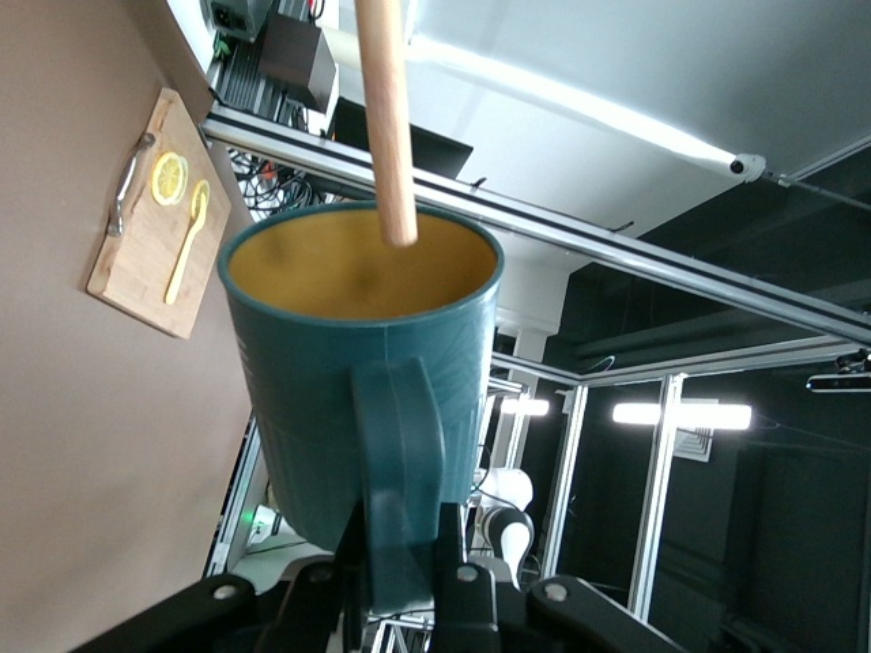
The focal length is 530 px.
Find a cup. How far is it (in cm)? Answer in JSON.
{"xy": [364, 336], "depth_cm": 11.4}
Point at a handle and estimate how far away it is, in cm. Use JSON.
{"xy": [395, 132], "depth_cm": 12.8}
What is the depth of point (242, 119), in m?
0.70
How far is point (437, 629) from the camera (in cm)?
9.1
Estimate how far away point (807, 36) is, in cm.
233.8
